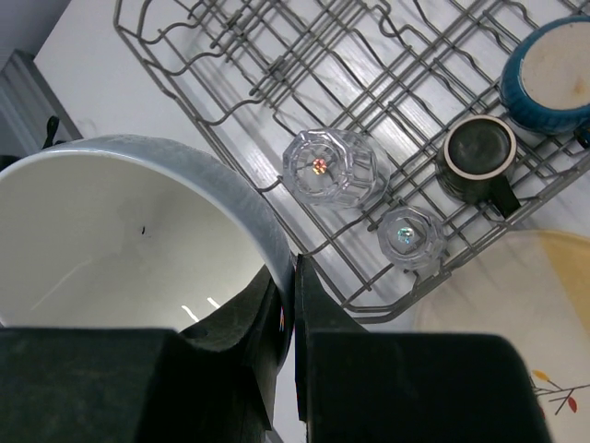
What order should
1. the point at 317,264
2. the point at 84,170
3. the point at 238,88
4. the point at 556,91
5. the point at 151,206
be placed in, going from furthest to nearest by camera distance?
1. the point at 238,88
2. the point at 317,264
3. the point at 556,91
4. the point at 151,206
5. the point at 84,170

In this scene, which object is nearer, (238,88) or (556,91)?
(556,91)

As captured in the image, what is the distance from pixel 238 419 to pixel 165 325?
0.431ft

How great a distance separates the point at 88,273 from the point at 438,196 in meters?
0.312

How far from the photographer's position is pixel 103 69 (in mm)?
537

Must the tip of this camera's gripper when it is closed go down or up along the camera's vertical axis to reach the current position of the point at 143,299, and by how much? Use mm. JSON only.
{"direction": "down", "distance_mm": 21}

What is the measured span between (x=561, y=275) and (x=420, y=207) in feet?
0.447

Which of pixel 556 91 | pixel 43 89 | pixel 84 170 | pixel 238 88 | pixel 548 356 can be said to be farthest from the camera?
pixel 43 89

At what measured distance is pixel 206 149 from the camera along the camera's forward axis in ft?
1.532

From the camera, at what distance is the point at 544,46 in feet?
0.880

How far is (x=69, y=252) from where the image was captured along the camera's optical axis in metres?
0.155

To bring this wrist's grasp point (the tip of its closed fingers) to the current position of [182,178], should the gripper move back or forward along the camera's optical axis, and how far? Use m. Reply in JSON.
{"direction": "back", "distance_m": 0.048}

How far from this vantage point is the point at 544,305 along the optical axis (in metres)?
0.325

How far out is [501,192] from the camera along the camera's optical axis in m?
0.286

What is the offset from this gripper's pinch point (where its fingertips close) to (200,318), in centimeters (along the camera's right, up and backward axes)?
(-4.5, -3.1, -3.0)

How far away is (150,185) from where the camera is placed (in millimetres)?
160

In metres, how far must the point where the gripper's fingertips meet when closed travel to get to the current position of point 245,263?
0.029

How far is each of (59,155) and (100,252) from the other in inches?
2.90

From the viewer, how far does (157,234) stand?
17.5cm

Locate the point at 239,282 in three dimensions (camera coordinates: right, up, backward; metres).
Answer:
(-0.030, -0.030, -0.173)

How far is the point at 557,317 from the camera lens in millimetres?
321

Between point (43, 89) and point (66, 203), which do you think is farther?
point (43, 89)

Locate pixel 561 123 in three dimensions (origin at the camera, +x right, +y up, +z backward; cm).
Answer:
(19.9, 7.4, -27.5)

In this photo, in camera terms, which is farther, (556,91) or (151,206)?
(556,91)

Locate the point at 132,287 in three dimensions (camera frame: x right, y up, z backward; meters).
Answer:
(-0.083, -0.033, -0.176)

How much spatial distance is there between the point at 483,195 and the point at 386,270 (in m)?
0.120

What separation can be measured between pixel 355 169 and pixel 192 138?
26.5 centimetres
